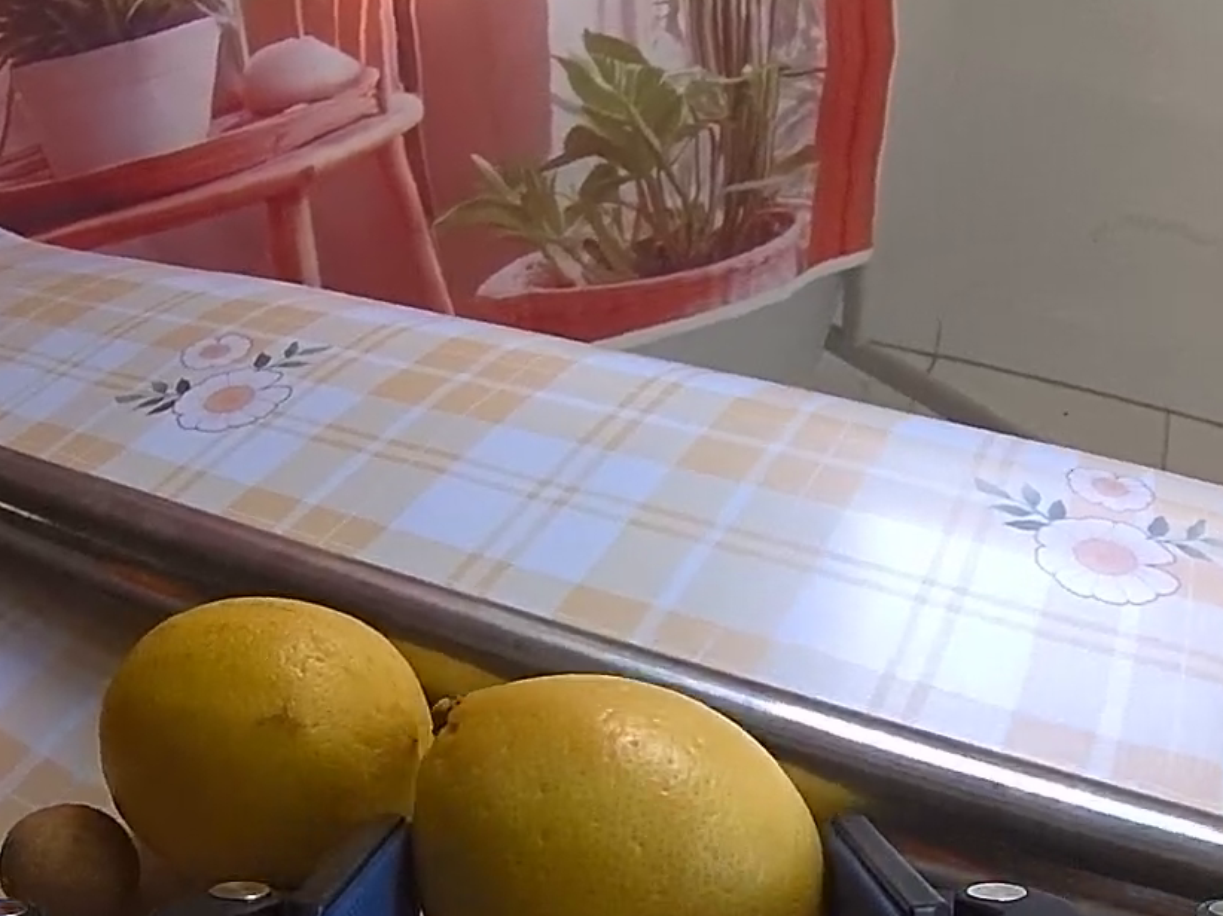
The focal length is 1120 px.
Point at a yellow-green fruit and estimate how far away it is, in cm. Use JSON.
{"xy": [616, 858], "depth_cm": 10.8}
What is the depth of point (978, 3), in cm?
101.5
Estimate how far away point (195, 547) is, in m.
0.237
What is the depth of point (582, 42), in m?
0.806
